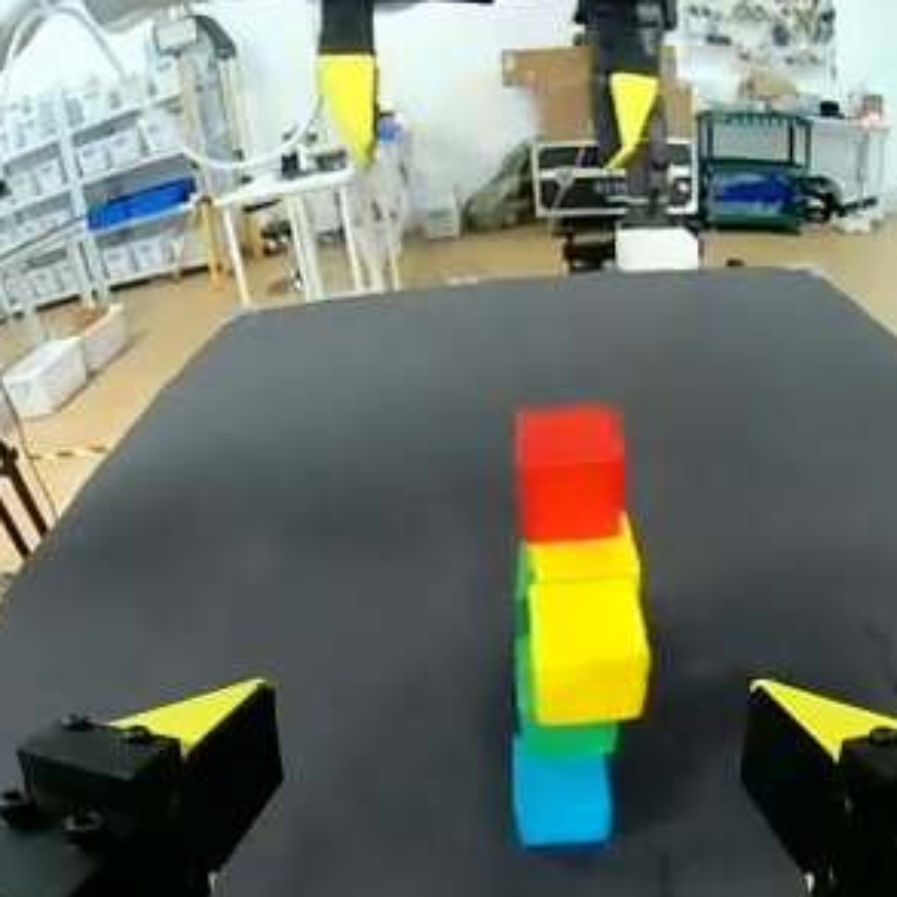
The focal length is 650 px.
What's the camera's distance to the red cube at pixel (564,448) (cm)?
It's roughly 18.7 cm from the lens.

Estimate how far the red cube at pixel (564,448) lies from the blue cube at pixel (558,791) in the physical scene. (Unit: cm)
roughly 10.9 cm

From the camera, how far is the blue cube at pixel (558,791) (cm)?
Looks like 18.8 cm.

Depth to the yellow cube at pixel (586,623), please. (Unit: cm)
About 17.1 cm.

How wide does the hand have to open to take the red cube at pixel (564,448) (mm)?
I'd put it at 30 mm.

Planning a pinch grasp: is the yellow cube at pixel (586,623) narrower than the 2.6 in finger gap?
yes

